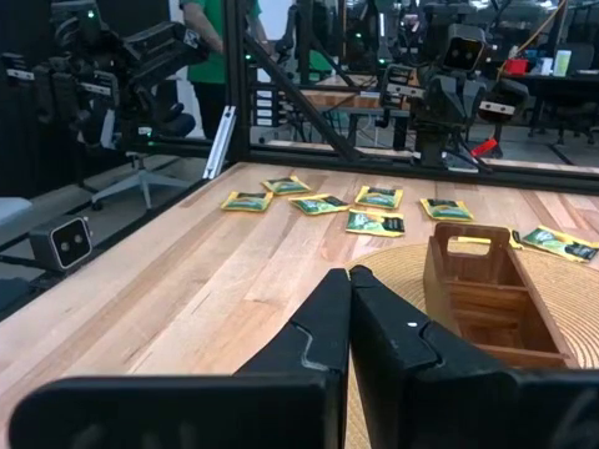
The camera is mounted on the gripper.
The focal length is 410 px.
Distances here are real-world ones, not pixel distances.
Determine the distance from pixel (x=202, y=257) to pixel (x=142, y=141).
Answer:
18.6 inches.
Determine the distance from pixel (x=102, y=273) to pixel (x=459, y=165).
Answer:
23.5 inches.
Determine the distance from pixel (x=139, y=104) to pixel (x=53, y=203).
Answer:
74.9 inches.
